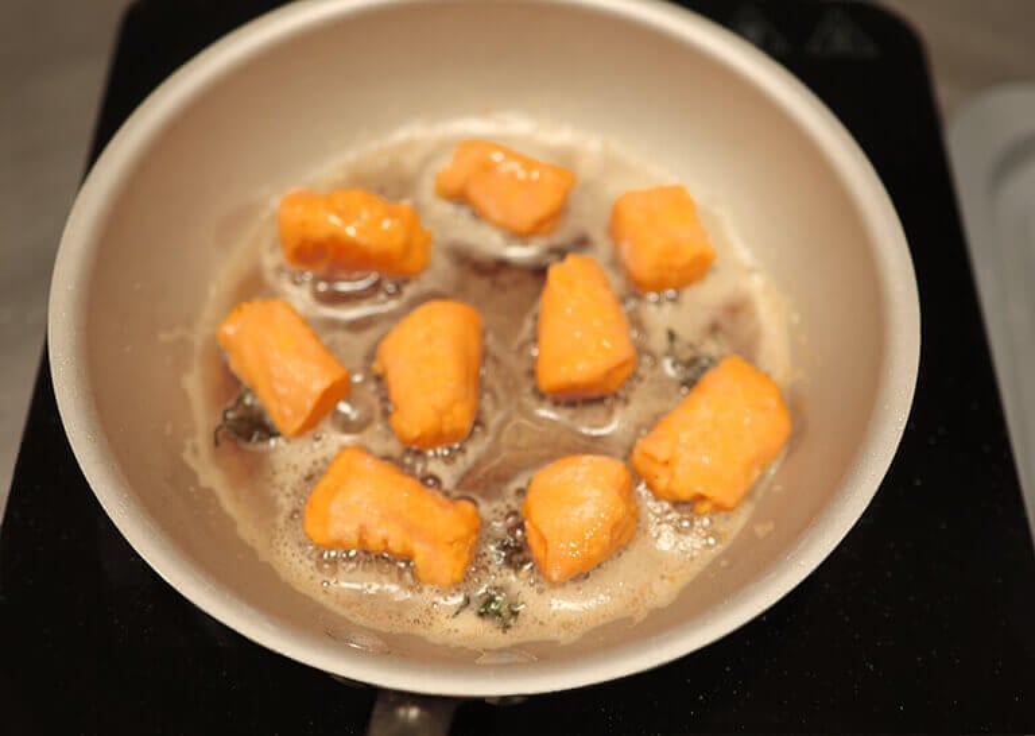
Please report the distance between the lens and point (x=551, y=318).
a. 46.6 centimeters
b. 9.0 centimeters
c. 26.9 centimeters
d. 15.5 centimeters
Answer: a.
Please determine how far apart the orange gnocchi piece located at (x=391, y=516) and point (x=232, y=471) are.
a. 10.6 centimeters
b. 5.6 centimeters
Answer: b.
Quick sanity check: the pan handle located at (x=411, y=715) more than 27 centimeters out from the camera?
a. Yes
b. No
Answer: a.
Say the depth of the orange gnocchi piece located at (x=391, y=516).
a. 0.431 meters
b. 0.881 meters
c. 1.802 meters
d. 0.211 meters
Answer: a.
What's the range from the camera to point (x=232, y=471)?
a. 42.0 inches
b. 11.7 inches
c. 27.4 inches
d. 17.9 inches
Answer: d.
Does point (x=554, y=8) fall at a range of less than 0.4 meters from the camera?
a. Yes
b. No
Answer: b.
